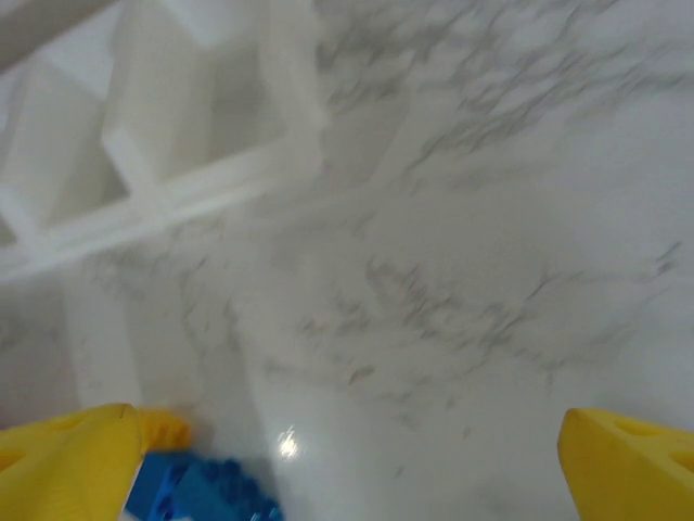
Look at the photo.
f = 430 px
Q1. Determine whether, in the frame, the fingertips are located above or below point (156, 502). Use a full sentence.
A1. The fingertips appear above point (156, 502) in the frame.

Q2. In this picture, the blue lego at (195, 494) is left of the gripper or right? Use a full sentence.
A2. The blue lego at (195, 494) lies to the gripper's left.

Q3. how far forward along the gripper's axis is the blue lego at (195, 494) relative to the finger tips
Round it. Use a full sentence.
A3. Along the gripper's pointing direction, the blue lego at (195, 494) lies ahead of the fingertips by 0.07 m.

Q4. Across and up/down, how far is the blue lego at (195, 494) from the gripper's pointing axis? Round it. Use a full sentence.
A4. The sideways and vertical offset from the gripper's axis to the blue lego at (195, 494) is 0.08 m to the left and 0.12 m down.

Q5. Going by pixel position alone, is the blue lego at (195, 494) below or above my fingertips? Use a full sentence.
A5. The blue lego at (195, 494) appears below the fingertips in the picture.

